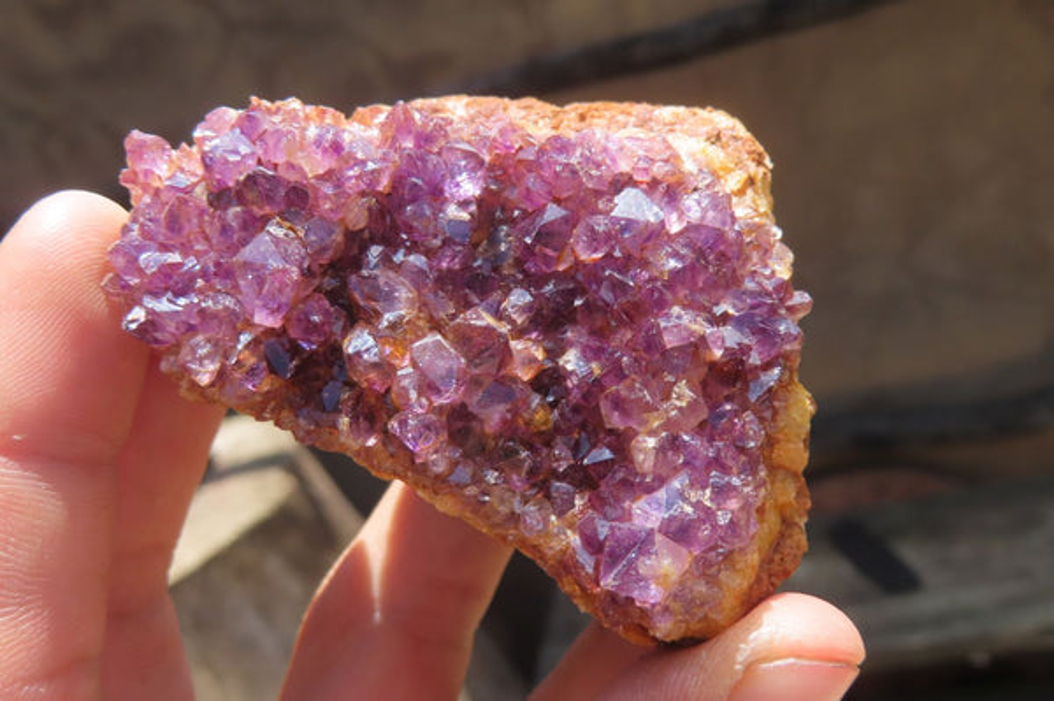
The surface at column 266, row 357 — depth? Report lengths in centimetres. The camera is 15.4 cm from the surface at column 266, row 357.
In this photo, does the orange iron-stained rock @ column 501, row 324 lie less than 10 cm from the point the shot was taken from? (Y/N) N
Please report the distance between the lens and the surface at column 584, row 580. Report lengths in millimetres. Approximately 149 mm.
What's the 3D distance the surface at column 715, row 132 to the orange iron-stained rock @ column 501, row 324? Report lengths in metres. 0.038 m or so.
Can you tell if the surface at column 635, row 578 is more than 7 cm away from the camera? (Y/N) Y
